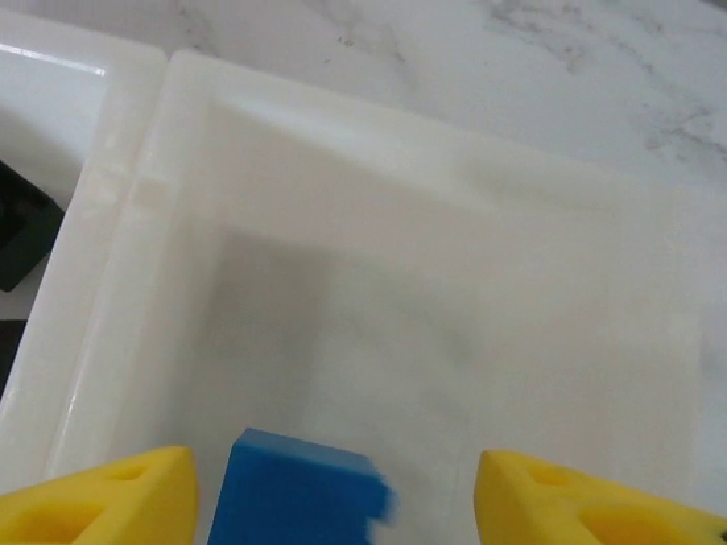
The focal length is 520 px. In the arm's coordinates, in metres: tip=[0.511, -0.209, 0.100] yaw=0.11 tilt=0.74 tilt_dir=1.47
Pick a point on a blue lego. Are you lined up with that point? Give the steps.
Blue lego: pixel (294, 515)
Spot straight below the gripper: (310, 460)
Error right in the picture ≈ -0.004 m
Error up in the picture ≈ -0.014 m
Picture right, in the arm's axes = (cos(yaw), sin(yaw)) = (cos(0.11), sin(0.11)) = (0.994, 0.110)
Picture up, in the arm's axes = (-sin(yaw), cos(yaw)) = (-0.110, 0.994)
Move = error right * picture right + error up * picture up = -0.004 * (0.994, 0.110) + (-0.014) * (-0.110, 0.994) = (-0.002, -0.014) m
New position = tip + move = (0.511, -0.209) + (-0.002, -0.014) = (0.509, -0.223) m
Length of the move = sqrt((-0.002)^2 + (-0.014)^2) = 0.014 m
Lined up (within 0.02 m)? 0.014 < 0.02, so yes
